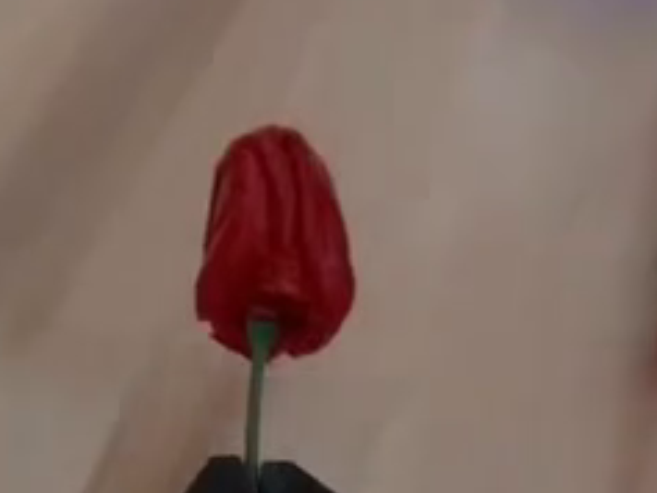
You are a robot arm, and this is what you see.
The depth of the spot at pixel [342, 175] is 22 centimeters.
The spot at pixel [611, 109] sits 26 centimeters from the camera.
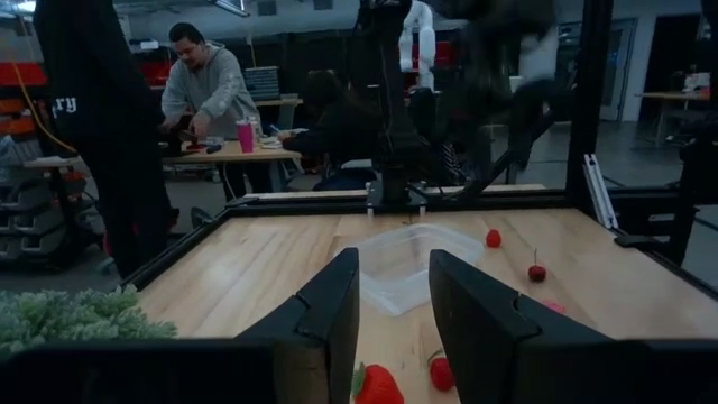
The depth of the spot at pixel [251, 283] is 52 centimeters.
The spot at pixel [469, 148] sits 53 centimeters from the camera.
